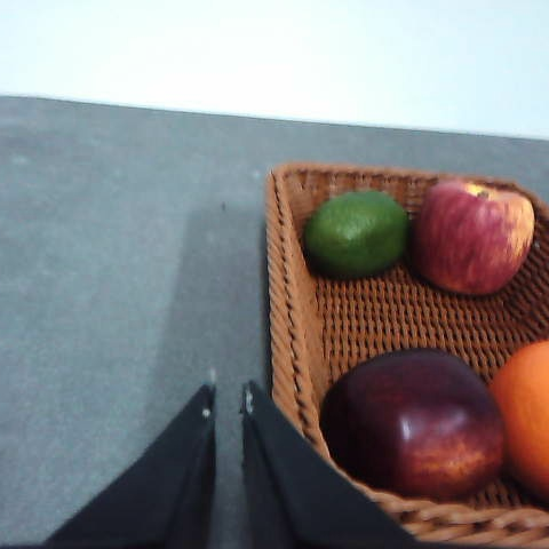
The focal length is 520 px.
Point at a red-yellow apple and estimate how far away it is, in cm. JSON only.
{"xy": [472, 228], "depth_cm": 31.8}
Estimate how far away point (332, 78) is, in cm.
69.1
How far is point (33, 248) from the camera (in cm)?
39.2
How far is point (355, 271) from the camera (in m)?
0.342
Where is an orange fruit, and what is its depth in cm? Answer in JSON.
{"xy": [538, 389], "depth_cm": 21.0}
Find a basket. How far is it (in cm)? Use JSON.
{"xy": [329, 325], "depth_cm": 31.8}
